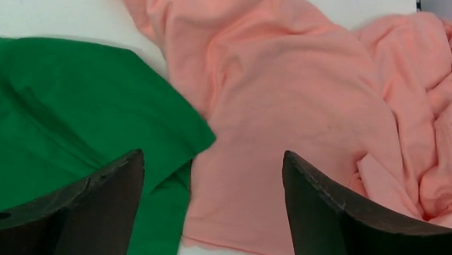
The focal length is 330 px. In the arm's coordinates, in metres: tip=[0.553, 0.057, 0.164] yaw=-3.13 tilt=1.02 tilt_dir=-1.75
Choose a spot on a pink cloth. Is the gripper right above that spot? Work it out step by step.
Pink cloth: pixel (375, 104)
Where the gripper would land: (172, 157)
Error right in the picture ≈ 0.191 m
Error up in the picture ≈ 0.050 m
Picture right, in the arm's axes = (cos(yaw), sin(yaw)) = (cos(-3.13), sin(-3.13)) = (-1.000, -0.012)
Picture up, in the arm's axes = (-sin(yaw), cos(yaw)) = (0.012, -1.000)
Move = error right × picture right + error up × picture up = 0.191 × (-1.000, -0.012) + 0.050 × (0.012, -1.000) = (-0.190, -0.052) m
Goal = tip + move = (0.553, 0.057) + (-0.190, -0.052) = (0.363, 0.005) m
Distance to move = √((-0.190)² + (-0.052)²) = 0.197 m
Lined up (within 0.02 m)? 0.197 ≥ 0.02, so no
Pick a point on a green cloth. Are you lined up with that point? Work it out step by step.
Green cloth: pixel (43, 111)
Where the gripper would land: (172, 157)
Error right in the picture ≈ -0.099 m
Error up in the picture ≈ 0.034 m
Picture right, in the arm's axes = (cos(yaw), sin(yaw)) = (cos(-3.13), sin(-3.13)) = (-1.000, -0.012)
Picture up, in the arm's axes = (-sin(yaw), cos(yaw)) = (0.012, -1.000)
Move = error right × picture right + error up × picture up = -0.099 × (-1.000, -0.012) + 0.034 × (0.012, -1.000) = (0.099, -0.033) m
Goal = tip + move = (0.553, 0.057) + (0.099, -0.033) = (0.652, 0.024) m
Distance to move = √(0.099² + (-0.033)²) = 0.104 m
Lined up (within 0.02 m)? 0.104 ≥ 0.02, so no
